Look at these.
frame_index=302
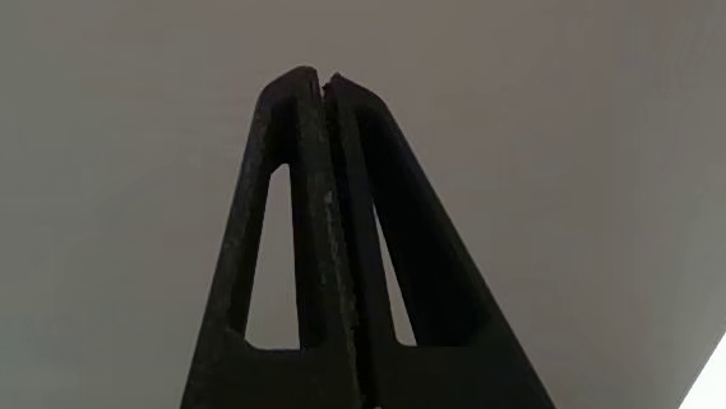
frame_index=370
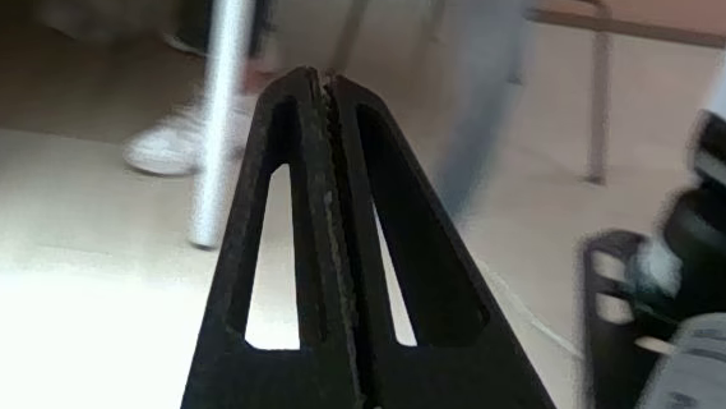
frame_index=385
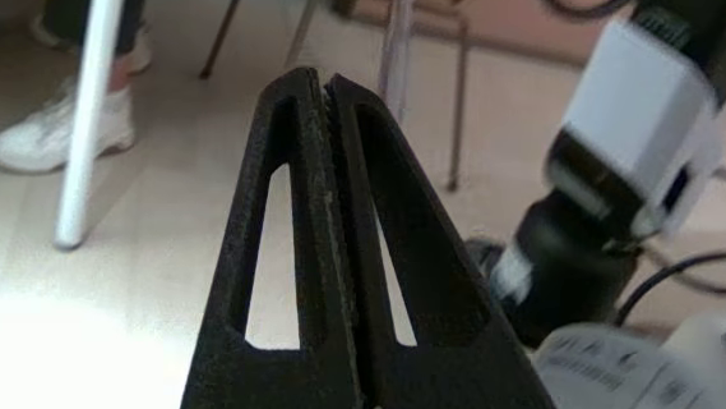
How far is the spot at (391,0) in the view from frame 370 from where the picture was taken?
It's about 2.273 m away.
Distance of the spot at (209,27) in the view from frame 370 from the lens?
Approximately 1.408 m.
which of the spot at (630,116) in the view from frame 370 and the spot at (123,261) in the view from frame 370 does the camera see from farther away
My answer is the spot at (630,116) in the view from frame 370.
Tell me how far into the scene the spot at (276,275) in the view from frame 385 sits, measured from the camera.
Approximately 1.435 m.
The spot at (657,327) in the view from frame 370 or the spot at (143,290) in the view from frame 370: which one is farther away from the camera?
That's the spot at (143,290) in the view from frame 370.
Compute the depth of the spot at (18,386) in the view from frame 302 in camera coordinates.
That's 0.812 m.
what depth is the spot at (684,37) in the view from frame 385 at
Maybe 0.548 m.
